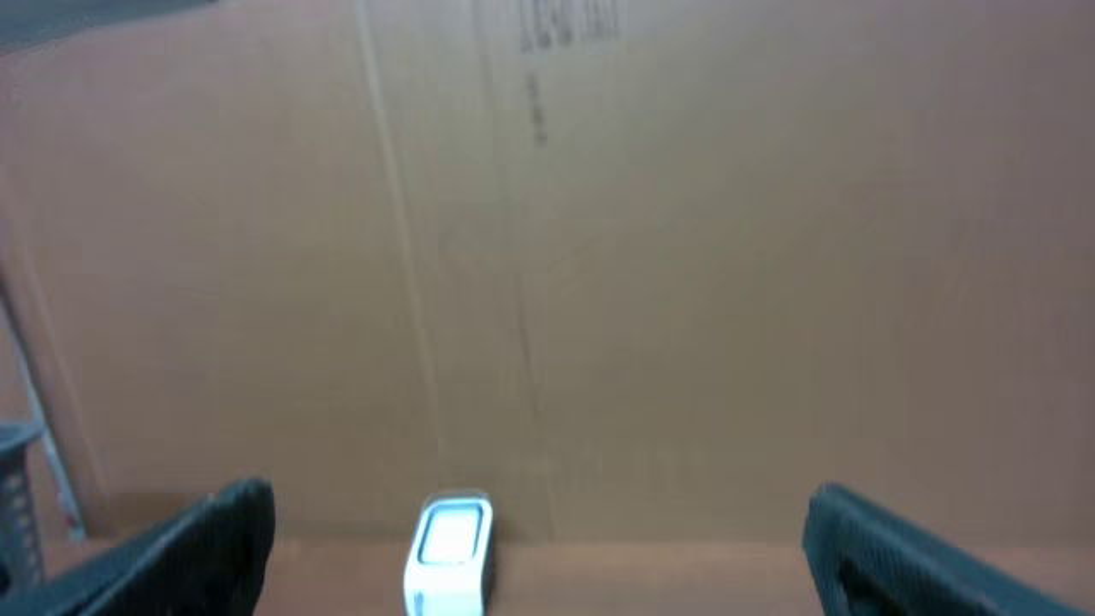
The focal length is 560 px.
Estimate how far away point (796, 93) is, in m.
0.57
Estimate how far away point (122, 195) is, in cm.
78.8
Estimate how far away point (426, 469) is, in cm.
77.5
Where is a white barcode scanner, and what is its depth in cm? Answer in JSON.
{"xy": [450, 558], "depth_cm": 62.9}
